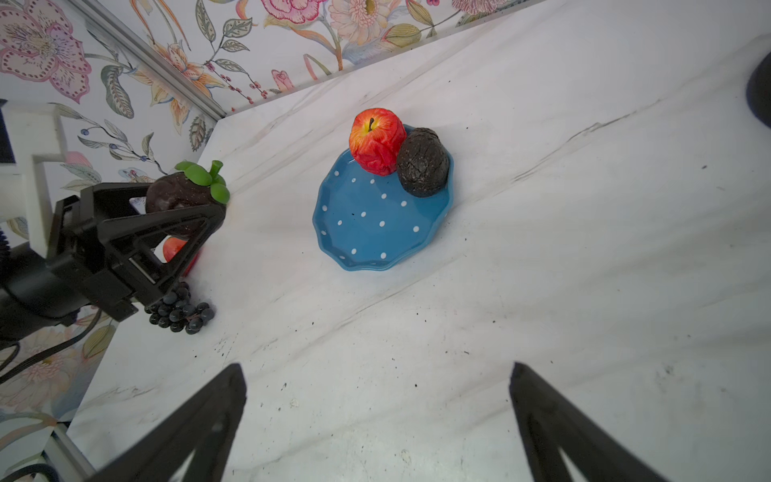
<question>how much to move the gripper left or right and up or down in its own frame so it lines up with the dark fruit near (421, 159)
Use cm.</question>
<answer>right 4.4cm / up 2.5cm</answer>
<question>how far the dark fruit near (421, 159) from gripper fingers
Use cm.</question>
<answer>approx. 22.2cm</answer>
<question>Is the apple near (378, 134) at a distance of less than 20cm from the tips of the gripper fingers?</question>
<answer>no</answer>
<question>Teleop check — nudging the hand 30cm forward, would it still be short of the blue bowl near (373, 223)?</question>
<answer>no</answer>
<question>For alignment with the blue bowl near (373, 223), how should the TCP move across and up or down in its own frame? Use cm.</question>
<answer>left 0.6cm / down 5.7cm</answer>
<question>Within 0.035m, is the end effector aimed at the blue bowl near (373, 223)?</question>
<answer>no</answer>
